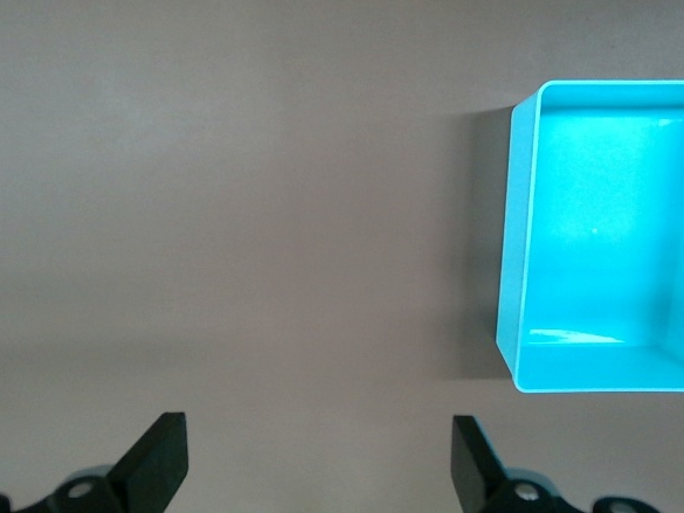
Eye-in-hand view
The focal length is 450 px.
From the viewpoint of this photo, the spot at (222, 242) is 50.3cm away.
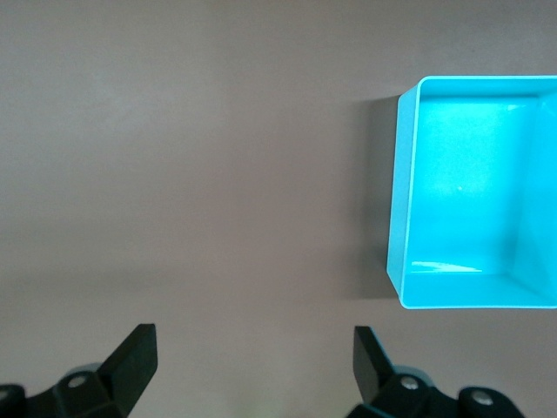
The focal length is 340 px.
From the viewpoint of this photo, the spot at (291, 64) is 45.6cm away.
